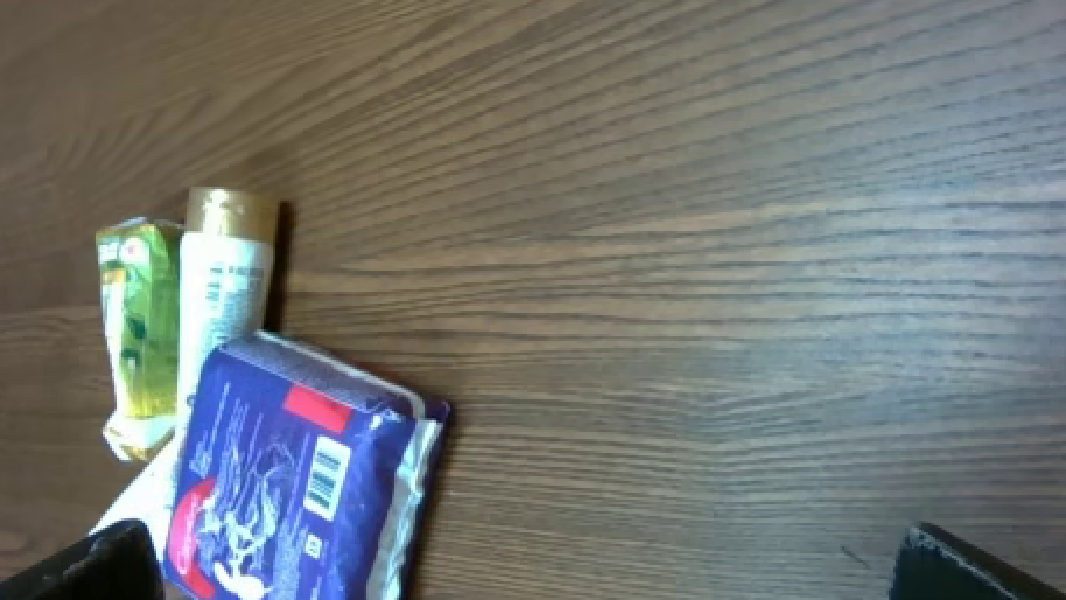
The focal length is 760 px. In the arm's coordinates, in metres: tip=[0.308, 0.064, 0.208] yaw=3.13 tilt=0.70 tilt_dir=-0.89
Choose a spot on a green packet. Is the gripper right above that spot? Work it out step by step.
Green packet: pixel (136, 243)
Spot straight below the gripper: (796, 422)
Error right in the image ≈ -0.345 m
Error up in the image ≈ 0.087 m
Image right, in the arm's axes = (cos(yaw), sin(yaw)) = (cos(3.13), sin(3.13)) = (-1.000, 0.012)
Image up, in the arm's axes = (-sin(yaw), cos(yaw)) = (-0.012, -1.000)
Move = error right * image right + error up * image up = -0.345 * (-1.000, 0.012) + 0.087 * (-0.012, -1.000) = (0.344, -0.091) m
New position = tip + move = (0.308, 0.064) + (0.344, -0.091) = (0.652, -0.027) m
Length of the move = sqrt(0.344^2 + (-0.091)^2) = 0.356 m
Lined up (within 0.02 m)? 0.356 >= 0.02, so no
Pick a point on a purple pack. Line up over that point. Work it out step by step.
Purple pack: pixel (311, 440)
Spot straight below the gripper: (796, 422)
Error right in the image ≈ -0.195 m
Error up in the image ≈ -0.012 m
Image right, in the arm's axes = (cos(yaw), sin(yaw)) = (cos(3.13), sin(3.13)) = (-1.000, 0.012)
Image up, in the arm's axes = (-sin(yaw), cos(yaw)) = (-0.012, -1.000)
Move = error right * image right + error up * image up = -0.195 * (-1.000, 0.012) + (-0.012) * (-0.012, -1.000) = (0.195, 0.010) m
New position = tip + move = (0.308, 0.064) + (0.195, 0.010) = (0.503, 0.074) m
Length of the move = sqrt(0.195^2 + 0.010^2) = 0.195 m
Already lined up (within 0.02 m)? 0.195 >= 0.02, so no
